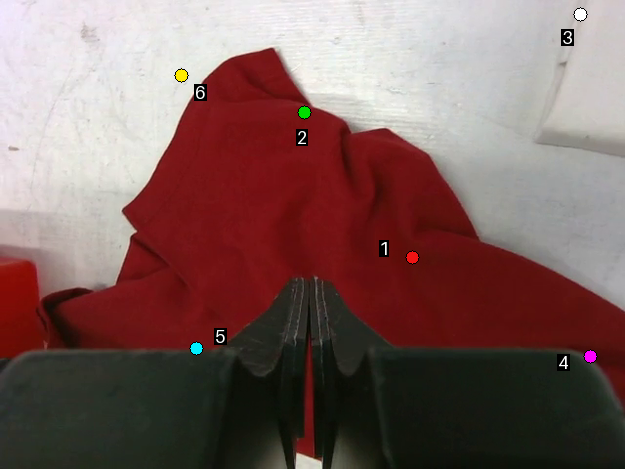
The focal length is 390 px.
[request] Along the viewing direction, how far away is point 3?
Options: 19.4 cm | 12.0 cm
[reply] 19.4 cm
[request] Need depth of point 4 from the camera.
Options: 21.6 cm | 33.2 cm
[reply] 21.6 cm
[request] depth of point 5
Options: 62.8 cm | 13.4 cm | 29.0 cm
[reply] 29.0 cm
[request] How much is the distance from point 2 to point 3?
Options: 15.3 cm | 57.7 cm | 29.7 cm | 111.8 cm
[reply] 15.3 cm
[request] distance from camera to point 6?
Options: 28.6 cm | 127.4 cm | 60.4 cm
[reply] 28.6 cm
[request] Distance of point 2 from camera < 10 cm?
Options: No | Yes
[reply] No
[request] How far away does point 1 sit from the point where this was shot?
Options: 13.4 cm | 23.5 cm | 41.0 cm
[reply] 23.5 cm
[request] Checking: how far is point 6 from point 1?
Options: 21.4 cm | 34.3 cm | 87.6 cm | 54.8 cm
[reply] 21.4 cm
